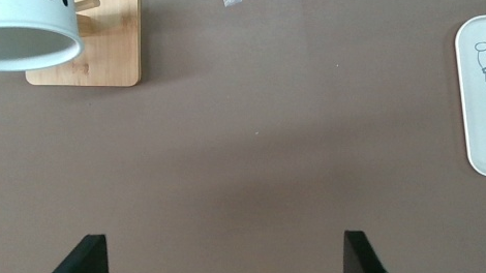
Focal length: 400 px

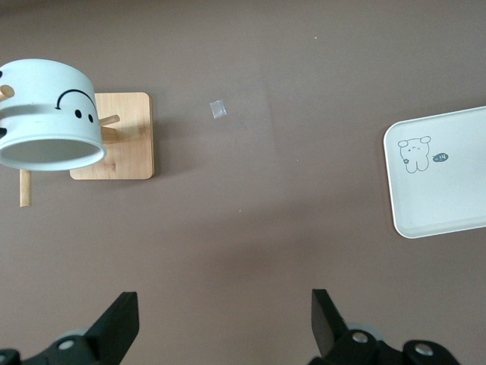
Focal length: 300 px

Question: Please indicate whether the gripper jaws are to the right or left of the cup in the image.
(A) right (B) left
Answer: A

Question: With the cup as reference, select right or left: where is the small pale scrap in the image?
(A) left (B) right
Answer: B

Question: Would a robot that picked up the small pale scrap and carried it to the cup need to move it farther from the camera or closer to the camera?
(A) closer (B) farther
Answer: A

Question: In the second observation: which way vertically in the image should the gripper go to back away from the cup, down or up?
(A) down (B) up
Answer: A

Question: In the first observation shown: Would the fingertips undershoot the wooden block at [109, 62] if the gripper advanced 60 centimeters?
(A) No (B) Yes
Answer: A

